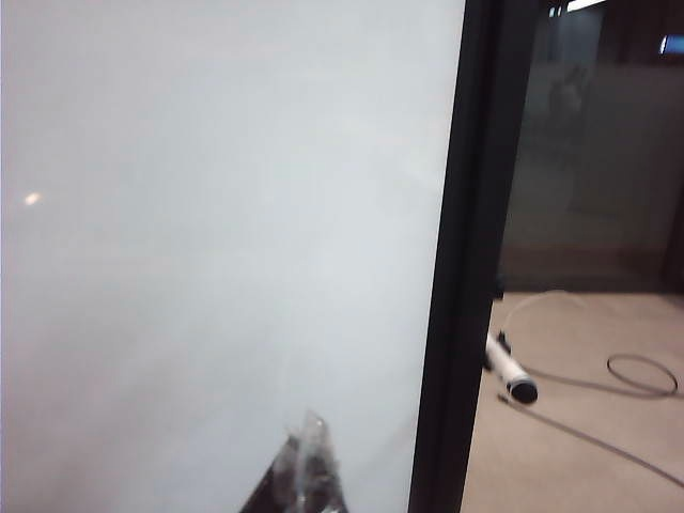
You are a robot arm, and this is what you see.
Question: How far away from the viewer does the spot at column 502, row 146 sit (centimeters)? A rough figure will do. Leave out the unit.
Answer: 28

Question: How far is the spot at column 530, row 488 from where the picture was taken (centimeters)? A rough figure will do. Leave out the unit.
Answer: 135

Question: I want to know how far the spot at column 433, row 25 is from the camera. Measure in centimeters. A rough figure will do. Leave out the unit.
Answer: 27

